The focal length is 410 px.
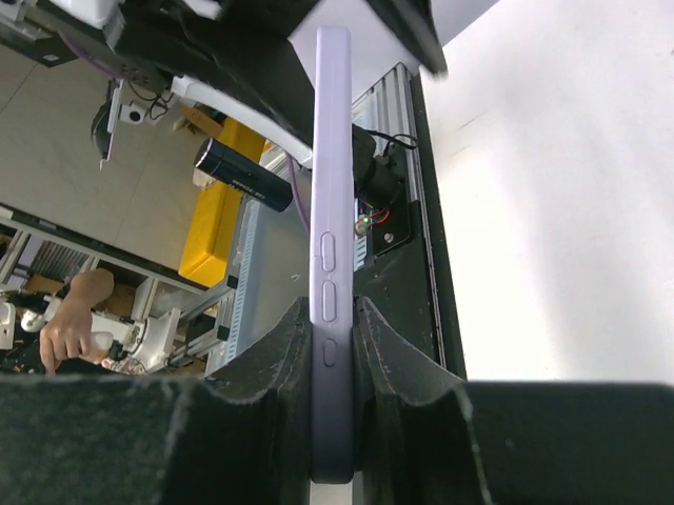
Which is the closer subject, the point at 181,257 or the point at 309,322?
the point at 309,322

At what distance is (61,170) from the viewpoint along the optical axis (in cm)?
226.9

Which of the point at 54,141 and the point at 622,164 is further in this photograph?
the point at 54,141

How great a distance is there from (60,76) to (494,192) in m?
2.822

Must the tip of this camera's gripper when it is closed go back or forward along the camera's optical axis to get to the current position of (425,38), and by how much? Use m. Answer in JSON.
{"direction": "forward", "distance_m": 0.027}

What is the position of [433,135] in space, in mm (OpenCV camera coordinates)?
(140, -178, 606)

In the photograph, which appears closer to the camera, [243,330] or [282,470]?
[282,470]

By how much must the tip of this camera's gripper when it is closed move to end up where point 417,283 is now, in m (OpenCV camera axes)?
(0.100, 0.017, 0.362)

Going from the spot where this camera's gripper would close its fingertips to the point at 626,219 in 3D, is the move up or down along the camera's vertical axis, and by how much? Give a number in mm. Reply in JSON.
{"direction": "up", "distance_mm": 49}

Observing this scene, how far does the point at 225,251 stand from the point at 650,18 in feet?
7.195

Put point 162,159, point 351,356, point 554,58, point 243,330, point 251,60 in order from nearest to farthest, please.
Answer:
point 351,356, point 251,60, point 554,58, point 243,330, point 162,159

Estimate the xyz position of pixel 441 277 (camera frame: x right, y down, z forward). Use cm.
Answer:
(12.4, 2.6, 49.4)

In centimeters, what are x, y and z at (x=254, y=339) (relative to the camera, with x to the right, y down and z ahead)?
(-15.7, 15.7, 76.4)

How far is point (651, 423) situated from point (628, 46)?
1.751ft

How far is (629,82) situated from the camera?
407 mm

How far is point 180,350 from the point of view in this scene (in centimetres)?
94.8

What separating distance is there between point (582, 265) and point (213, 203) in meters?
2.389

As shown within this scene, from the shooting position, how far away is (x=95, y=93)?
2502 millimetres

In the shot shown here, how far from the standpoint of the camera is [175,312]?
1050 mm

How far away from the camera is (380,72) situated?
0.789 m

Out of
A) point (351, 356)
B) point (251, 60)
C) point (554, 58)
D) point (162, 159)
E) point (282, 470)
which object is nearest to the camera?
point (282, 470)

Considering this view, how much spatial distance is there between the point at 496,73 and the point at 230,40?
464 mm

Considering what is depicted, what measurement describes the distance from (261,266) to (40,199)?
6.491 ft

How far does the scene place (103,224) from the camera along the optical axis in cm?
235.7

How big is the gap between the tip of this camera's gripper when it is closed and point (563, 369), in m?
0.287

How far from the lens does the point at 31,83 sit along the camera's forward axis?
2.280 m

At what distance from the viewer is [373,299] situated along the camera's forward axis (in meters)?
0.559
